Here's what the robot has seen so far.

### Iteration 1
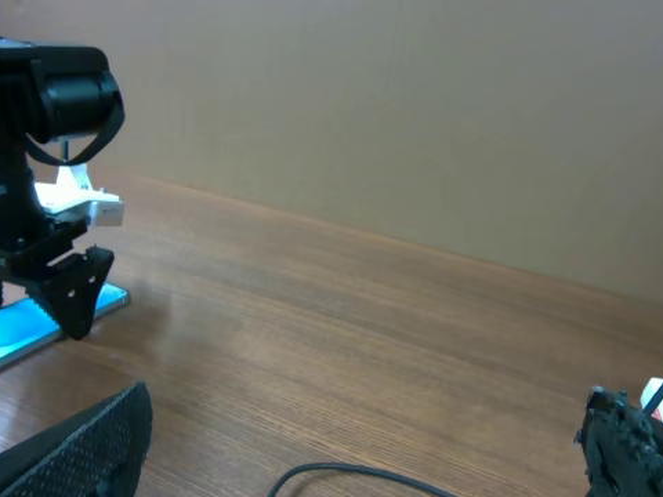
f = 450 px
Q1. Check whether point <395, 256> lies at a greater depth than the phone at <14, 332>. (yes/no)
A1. Yes.

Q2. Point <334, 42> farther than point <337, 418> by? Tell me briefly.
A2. Close to 248 mm.

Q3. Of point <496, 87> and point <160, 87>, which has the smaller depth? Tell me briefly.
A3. That would be point <496, 87>.

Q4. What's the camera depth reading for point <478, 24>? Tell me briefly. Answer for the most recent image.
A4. Roughly 506 mm from the viewpoint.


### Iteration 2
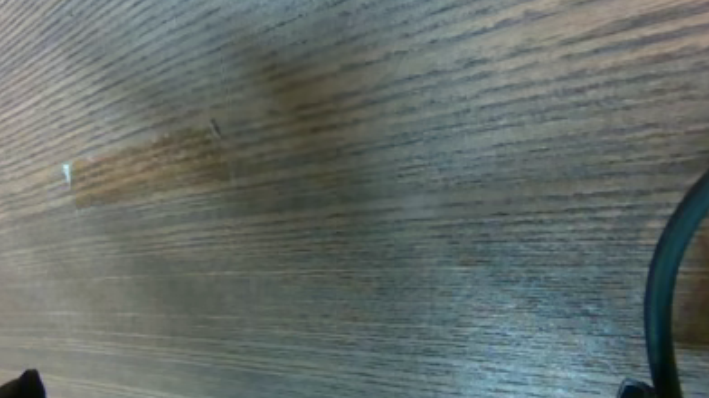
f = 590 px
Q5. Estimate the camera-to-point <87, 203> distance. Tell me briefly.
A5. That's 208 mm.

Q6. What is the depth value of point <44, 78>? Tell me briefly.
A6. It's 199 mm away.

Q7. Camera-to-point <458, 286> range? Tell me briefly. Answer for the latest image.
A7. Its depth is about 128 mm.


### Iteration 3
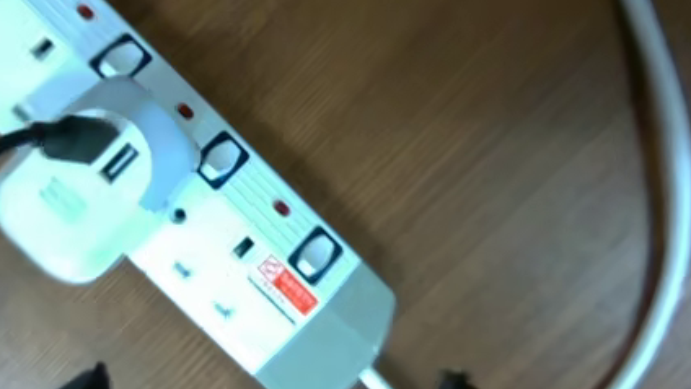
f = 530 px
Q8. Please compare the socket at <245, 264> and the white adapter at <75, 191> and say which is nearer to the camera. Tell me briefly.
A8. The white adapter is nearer the lens.

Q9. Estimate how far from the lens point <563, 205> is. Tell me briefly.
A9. 255 mm, roughly.

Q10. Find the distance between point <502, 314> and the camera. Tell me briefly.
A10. Its depth is about 252 mm.


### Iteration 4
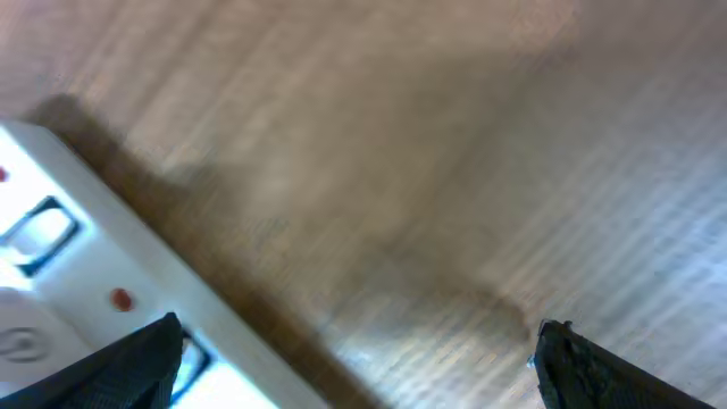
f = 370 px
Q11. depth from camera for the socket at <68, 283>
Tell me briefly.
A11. Maybe 102 mm.

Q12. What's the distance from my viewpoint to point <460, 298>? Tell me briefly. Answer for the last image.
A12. About 105 mm from the camera.

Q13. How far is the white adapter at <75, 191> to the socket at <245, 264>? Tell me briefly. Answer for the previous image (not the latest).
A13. About 71 mm.


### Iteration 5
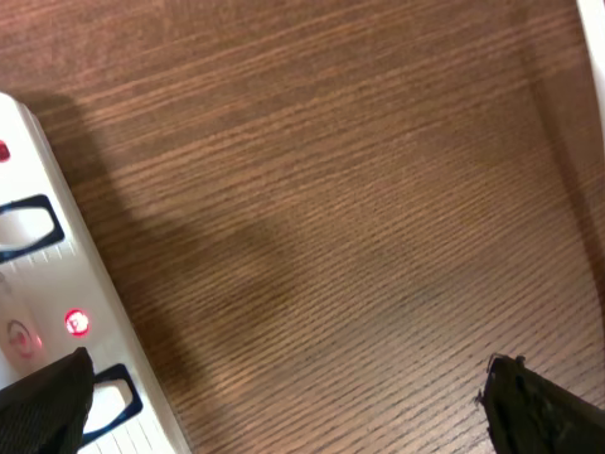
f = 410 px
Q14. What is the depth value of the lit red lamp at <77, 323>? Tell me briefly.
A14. 113 mm or so.

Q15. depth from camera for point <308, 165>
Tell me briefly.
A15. I'd say 153 mm.

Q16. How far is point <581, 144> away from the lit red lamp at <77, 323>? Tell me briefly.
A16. 204 mm


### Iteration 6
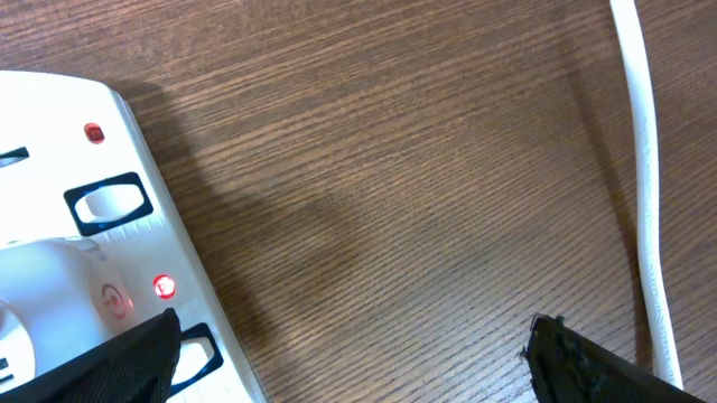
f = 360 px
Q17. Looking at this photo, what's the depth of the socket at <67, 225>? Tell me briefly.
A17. 108 mm, roughly.

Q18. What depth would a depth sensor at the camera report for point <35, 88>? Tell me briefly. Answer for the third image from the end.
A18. The camera is 129 mm from point <35, 88>.

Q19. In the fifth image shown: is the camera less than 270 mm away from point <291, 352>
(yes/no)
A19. Yes.

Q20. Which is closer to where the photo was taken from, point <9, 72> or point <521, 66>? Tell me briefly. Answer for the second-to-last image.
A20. Point <9, 72> is closest.

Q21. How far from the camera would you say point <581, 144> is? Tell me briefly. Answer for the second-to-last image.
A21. It's roughly 178 mm from the lens.

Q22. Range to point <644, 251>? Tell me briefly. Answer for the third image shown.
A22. Its depth is about 262 mm.

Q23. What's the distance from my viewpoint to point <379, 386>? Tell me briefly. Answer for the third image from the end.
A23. I'd estimate 111 mm.

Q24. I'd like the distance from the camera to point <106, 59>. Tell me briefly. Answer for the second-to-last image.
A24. Roughly 144 mm.

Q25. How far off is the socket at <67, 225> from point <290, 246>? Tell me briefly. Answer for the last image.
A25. The distance is about 71 mm.

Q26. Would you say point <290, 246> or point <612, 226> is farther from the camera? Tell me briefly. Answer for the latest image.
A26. Point <612, 226>.

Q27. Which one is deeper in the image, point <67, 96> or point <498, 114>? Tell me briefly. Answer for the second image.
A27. Probably point <67, 96>.

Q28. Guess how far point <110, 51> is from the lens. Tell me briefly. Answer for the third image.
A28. It's 195 mm away.

